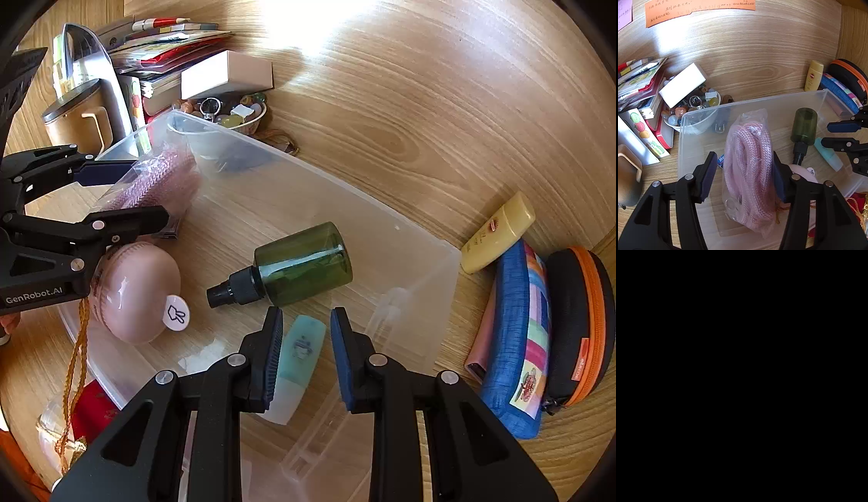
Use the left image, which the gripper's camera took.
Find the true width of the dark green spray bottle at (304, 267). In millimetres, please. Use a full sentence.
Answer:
A grasp on the dark green spray bottle at (304, 267) requires a jaw opening of about 40 millimetres.
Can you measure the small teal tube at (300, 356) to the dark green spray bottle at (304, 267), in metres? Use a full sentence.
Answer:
A straight line from the small teal tube at (300, 356) to the dark green spray bottle at (304, 267) would be 0.053 metres long.
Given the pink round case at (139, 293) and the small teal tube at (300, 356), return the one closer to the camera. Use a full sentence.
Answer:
Looking at the pink round case at (139, 293) and the small teal tube at (300, 356), what sits nearer the lens is the pink round case.
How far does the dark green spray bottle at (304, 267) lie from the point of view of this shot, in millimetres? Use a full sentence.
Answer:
The estimated depth of the dark green spray bottle at (304, 267) from the camera is 139 millimetres.
